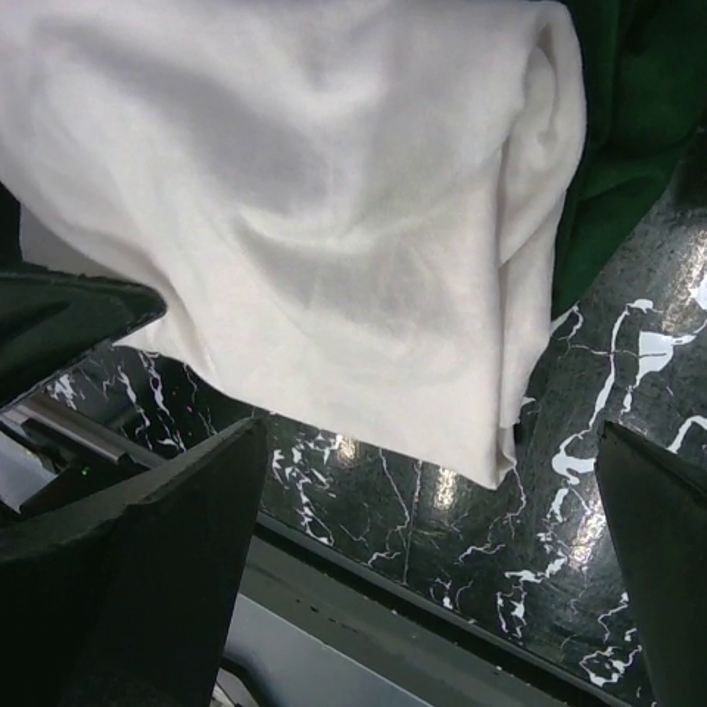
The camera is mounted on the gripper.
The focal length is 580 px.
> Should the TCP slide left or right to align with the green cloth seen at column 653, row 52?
Right
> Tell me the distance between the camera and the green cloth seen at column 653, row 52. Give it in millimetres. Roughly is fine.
About 150 millimetres
